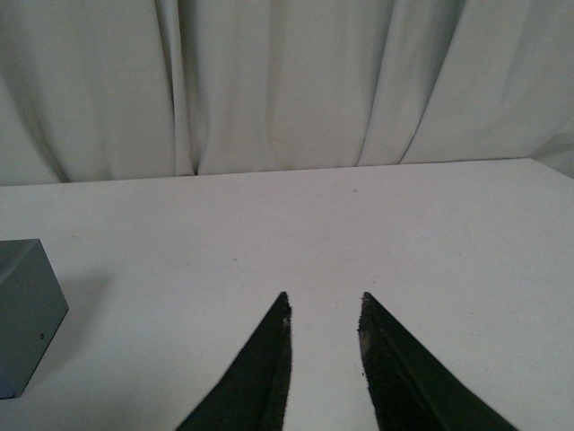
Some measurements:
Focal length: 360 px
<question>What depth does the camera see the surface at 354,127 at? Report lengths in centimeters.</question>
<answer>Approx. 61.6 cm.</answer>
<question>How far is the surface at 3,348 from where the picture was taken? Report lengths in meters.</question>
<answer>Approx. 0.252 m.</answer>
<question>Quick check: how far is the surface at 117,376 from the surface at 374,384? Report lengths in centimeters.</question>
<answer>Approx. 26.9 cm.</answer>
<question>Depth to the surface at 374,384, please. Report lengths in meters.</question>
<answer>Approx. 0.085 m.</answer>
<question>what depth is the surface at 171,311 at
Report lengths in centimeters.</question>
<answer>Approx. 34.8 cm.</answer>
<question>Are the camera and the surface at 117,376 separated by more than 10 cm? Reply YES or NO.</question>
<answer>YES.</answer>
